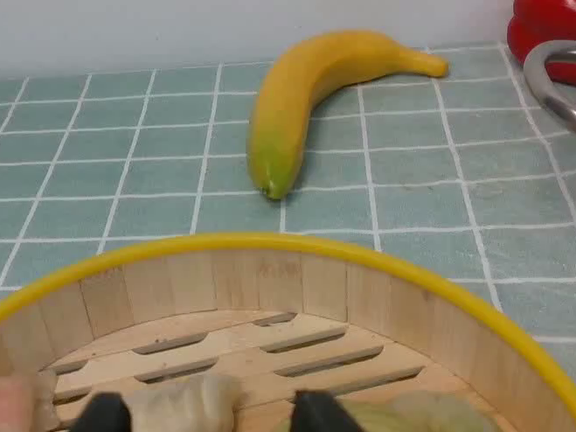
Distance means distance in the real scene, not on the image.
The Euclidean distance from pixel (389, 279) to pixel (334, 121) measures 19 cm.
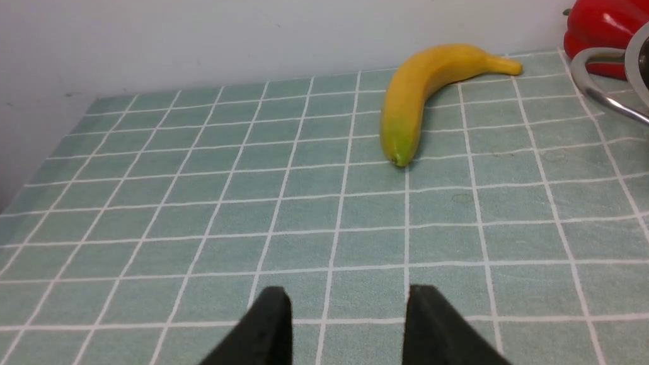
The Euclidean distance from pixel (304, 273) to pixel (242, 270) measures 4 cm.
